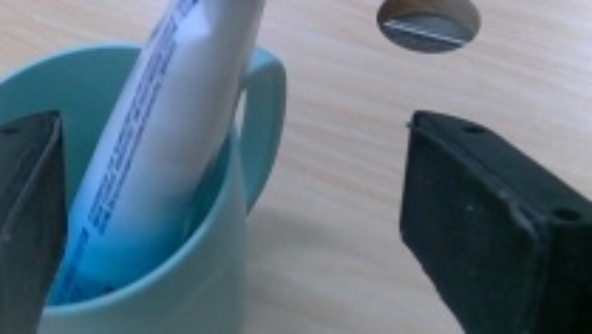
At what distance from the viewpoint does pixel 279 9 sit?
33.6cm

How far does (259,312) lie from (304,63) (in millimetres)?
131

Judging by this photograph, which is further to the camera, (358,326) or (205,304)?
(358,326)

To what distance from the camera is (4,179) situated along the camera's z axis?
0.243 ft

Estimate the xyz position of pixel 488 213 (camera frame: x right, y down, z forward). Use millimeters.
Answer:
(23, 6, 83)

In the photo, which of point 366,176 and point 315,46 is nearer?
point 366,176

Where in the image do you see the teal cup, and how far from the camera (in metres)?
(182, 315), 0.162 metres

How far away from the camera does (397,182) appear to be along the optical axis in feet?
0.890

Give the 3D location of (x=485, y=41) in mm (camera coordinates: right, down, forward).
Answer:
(90, -62, 316)

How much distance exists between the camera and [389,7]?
34.0cm

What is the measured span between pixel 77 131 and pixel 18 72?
0.101 feet

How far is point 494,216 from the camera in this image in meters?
0.082

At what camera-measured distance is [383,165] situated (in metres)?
0.276

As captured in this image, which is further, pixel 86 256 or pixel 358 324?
pixel 358 324

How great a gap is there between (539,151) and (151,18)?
0.206m

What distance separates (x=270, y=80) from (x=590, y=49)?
0.603 feet

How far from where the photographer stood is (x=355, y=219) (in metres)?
0.261

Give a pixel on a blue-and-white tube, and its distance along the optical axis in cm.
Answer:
(208, 43), 11.5 cm

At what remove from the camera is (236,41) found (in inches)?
4.60
